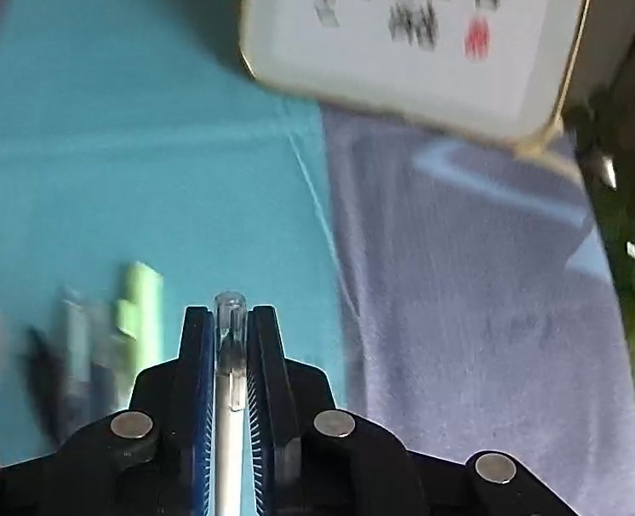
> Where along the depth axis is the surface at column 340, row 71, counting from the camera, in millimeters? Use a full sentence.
In this image, the depth of the surface at column 340, row 71 is roughly 292 millimeters.
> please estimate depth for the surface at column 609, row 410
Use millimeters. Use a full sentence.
In this image, the depth of the surface at column 609, row 410 is roughly 228 millimeters.
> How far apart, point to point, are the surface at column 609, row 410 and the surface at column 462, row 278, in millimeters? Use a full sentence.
From the surface at column 609, row 410 to the surface at column 462, row 278 it is 106 millimeters.
